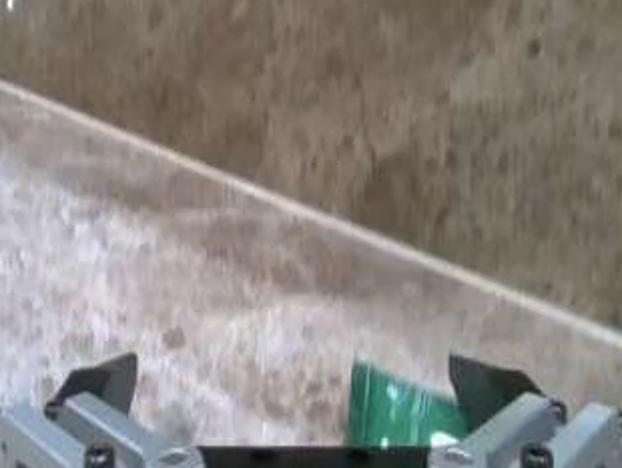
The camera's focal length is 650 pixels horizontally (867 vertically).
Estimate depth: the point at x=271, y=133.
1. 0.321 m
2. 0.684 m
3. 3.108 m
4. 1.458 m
1.
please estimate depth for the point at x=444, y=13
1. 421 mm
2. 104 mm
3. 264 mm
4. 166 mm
3.
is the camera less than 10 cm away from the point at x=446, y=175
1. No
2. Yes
1.
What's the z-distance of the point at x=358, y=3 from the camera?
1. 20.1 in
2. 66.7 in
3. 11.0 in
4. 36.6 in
3.
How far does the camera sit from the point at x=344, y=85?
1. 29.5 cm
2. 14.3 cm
1.
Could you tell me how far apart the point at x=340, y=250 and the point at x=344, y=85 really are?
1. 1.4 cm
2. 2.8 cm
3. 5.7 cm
3.
